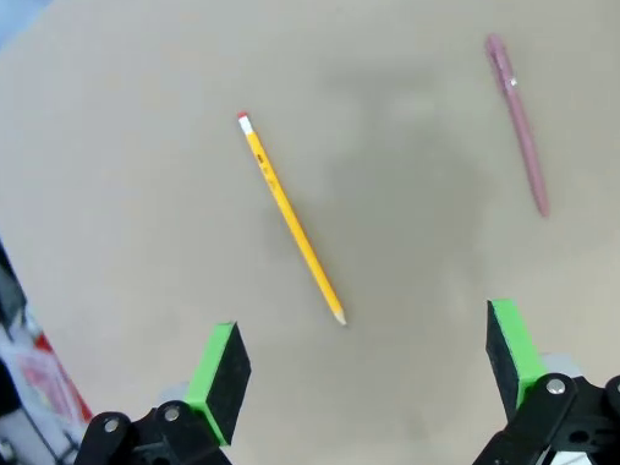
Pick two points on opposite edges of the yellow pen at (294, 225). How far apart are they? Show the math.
Actual size ≈ 18.3 cm
Opposite edges: (239, 114), (344, 325)
Apparent size = √((344 - 239)² + (325 - 114)²) = 236 px
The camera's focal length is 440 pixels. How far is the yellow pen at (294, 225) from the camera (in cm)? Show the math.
Depth = focal length × actual size / apparent size = 440 × 18.3 / 236 = 34.1 cm
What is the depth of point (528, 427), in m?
0.082
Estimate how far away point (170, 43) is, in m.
0.328
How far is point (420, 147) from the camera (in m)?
0.326
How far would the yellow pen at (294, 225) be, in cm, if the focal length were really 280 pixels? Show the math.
Depth = focal length × actual size / apparent size = 280 × 18.3 / 236 = 21.7 cm
